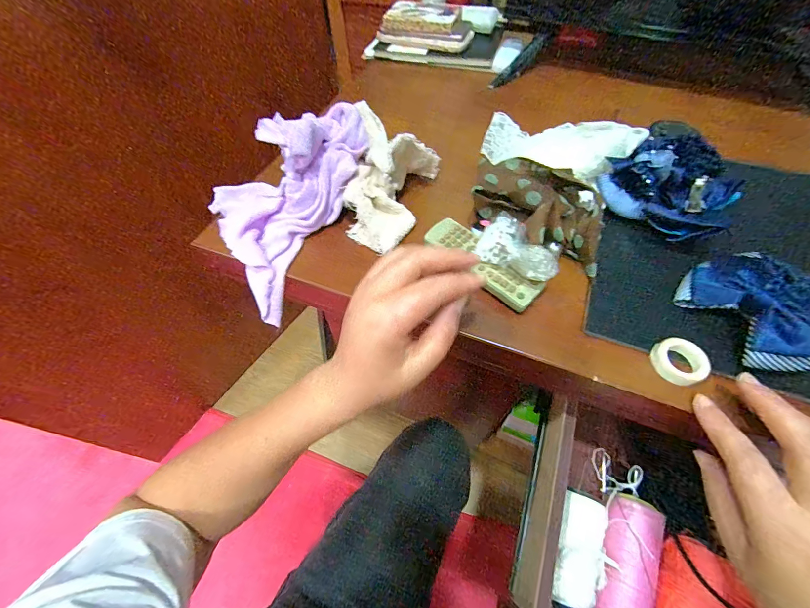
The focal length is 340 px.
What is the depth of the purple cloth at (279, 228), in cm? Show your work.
Edge pixels: (359, 111), (256, 303)
True size ≈ 23.5 cm
Size in the image = √((359 − 256)² + (303 − 111)²) = 218 px
Distance from the camera = focal length × true size ÷ size in the image = 340 × 23.5 ÷ 218 = 36.7 cm
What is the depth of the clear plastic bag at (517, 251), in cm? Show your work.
Edge pixels: (484, 229), (551, 278)
True size ≈ 7.6 cm
Size in the image = √((551 − 484)² + (278 − 229)²) = 83 px
Distance from the camera = focal length × true size ÷ size in the image = 340 × 7.6 ÷ 83 = 31.1 cm
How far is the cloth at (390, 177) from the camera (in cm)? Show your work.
Edge pixels: (365, 101), (348, 237)
True size ≈ 14.4 cm
Size in the image = √((365 − 348)² + (237 − 101)²) = 137 px
Distance from the camera = focal length × true size ÷ size in the image = 340 × 14.4 ÷ 137 = 35.7 cm
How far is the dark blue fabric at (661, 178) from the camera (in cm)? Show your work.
Edge pixels: (595, 184), (744, 184)
True size ≈ 15.4 cm
Size in the image = 744 − 595 = 149 px
Distance from the camera = focal length × true size ÷ size in the image = 340 × 15.4 ÷ 149 = 35.1 cm
